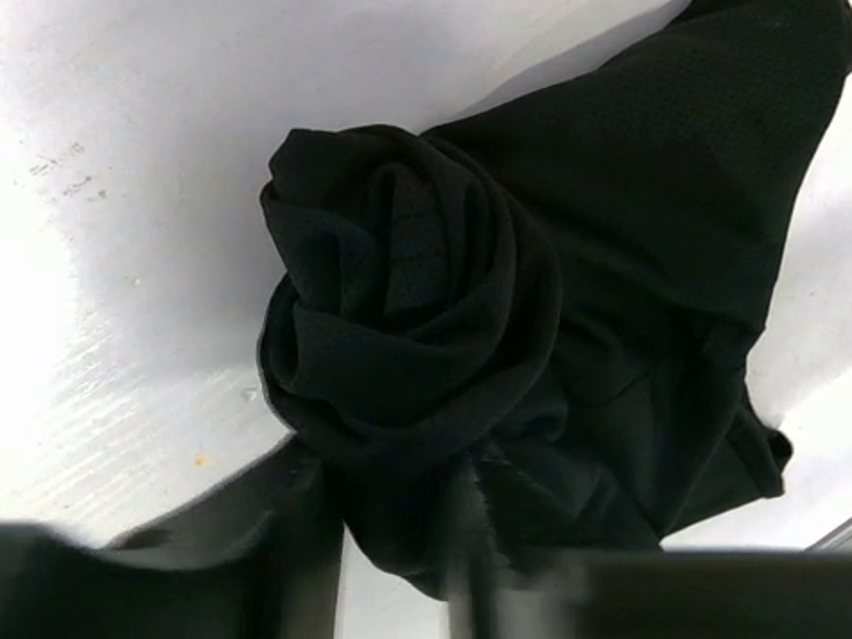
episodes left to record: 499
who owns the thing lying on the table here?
Can't tell who owns it from a photo.

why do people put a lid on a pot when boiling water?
It keeps the heat in so the water boils faster.

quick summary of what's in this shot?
A piece of black fabric lies partly bunched up and partly spread out on a scuffed white surface, with blurry dark shapes along the bottom edge.

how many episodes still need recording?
There are 499 episodes left to record.

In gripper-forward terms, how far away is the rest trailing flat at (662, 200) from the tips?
about 0.038 m

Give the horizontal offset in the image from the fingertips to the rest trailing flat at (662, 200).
right: 0.057 m

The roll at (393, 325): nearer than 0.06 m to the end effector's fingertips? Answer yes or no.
yes

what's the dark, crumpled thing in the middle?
a bunched-up black cloth

